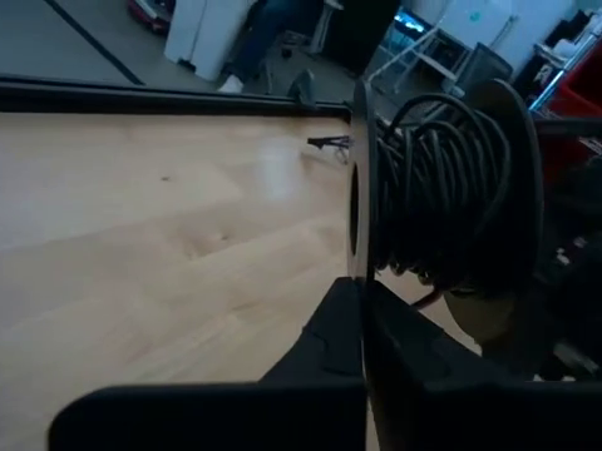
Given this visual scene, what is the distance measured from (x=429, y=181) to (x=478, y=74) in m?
3.485

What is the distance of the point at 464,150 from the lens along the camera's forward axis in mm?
107

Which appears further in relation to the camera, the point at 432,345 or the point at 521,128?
the point at 521,128

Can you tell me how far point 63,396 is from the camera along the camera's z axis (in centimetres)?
17.4

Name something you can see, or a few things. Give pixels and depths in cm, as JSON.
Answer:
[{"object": "spool", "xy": [443, 188], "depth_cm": 10.5}]

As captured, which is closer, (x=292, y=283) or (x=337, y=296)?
(x=337, y=296)

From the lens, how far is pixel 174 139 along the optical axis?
1.230 ft

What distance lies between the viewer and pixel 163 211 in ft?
0.965

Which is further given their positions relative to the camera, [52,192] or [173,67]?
[173,67]

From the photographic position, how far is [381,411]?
81mm

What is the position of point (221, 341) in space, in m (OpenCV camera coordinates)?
(-0.044, 0.065, 0.231)

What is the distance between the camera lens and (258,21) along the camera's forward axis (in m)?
2.556

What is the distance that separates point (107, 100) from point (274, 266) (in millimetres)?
203

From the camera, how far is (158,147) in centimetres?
35.4

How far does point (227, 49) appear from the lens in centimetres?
261.0

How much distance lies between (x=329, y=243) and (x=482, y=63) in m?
3.324

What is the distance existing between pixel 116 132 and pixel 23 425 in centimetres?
24.0

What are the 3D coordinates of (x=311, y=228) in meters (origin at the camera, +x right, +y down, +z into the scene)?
(0.010, 0.003, 0.369)
